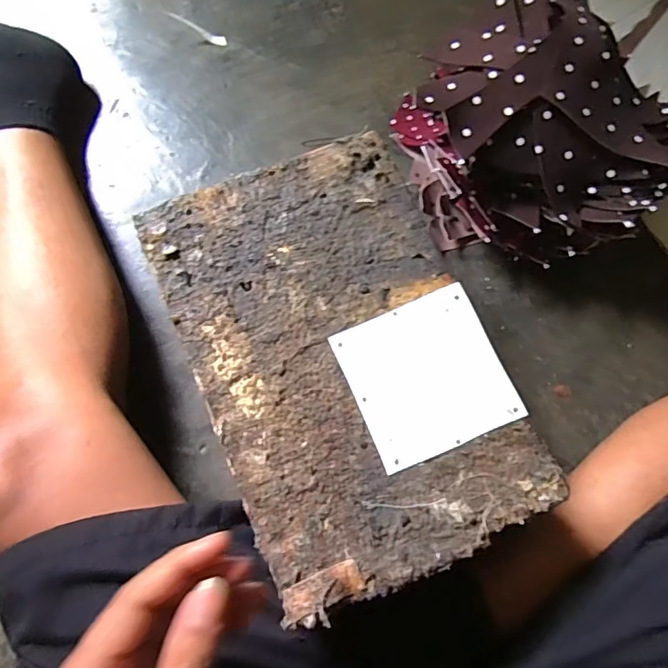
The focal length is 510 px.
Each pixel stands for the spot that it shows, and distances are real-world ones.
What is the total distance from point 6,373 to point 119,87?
1.223ft

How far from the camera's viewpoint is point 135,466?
14.92 inches

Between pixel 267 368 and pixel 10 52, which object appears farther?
pixel 10 52

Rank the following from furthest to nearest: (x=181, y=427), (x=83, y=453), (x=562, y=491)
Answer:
(x=181, y=427)
(x=83, y=453)
(x=562, y=491)

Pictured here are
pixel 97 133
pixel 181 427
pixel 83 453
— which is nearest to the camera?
pixel 83 453

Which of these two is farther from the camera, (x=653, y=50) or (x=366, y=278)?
(x=653, y=50)

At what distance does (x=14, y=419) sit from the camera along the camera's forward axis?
0.373m

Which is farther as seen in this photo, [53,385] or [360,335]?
[53,385]

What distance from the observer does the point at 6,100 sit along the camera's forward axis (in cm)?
52.0

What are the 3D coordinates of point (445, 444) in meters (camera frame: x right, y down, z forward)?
(0.073, 0.073, 0.336)

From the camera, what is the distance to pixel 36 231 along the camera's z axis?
18.08 inches

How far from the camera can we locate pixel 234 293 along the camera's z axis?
1.187 ft

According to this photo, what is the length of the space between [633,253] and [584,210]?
0.140m

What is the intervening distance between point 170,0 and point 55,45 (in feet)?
0.534

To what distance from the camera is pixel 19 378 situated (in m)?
0.399

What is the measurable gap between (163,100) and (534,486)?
0.562m

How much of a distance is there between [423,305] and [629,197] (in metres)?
0.236

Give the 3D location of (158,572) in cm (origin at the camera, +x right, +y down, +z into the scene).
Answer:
(-8.3, 11.3, 24.2)

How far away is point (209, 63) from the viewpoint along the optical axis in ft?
2.000

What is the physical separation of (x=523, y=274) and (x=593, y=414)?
0.160 metres

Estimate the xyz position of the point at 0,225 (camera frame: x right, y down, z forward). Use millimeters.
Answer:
(-303, -99, 466)

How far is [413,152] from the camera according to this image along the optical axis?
1.872 ft

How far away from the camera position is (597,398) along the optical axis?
0.519 meters
